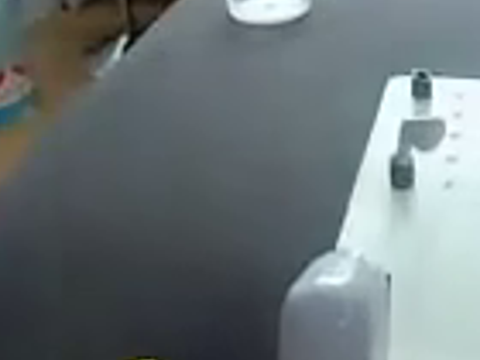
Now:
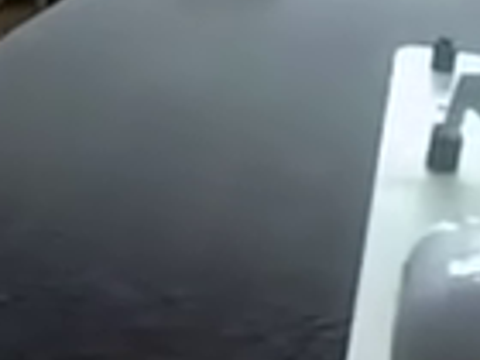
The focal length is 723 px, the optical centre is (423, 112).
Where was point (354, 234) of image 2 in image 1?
[329, 240]
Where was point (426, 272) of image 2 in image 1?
[290, 287]
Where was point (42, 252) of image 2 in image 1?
[119, 265]
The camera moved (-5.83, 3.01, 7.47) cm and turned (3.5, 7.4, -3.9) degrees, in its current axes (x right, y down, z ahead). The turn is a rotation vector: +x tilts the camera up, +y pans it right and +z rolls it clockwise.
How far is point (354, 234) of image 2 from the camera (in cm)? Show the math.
Same point in image 1: (329, 240)
Lens distortion: small
Without the rotation = (329, 240) rotated by (-3.5, -7.4, 3.9) degrees = (220, 280)
Shift in x = 220 − 354 = -134 px
Pixels from centre = 220 − 423 = -203 px
Depth = (focal length × move right − pixels from centre × move ahead) / shift = (723 × (-5.83) − (-203) × 7.47) / (-134) = (-4215.09 − (-1516.41)) / (-134) = -2698.68 / (-134) = 20.1 cm
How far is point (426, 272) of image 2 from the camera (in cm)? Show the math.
Same point in image 1: (290, 287)
Lens distortion: too large to triangulate
Estimated depth ≈ 8.9 cm
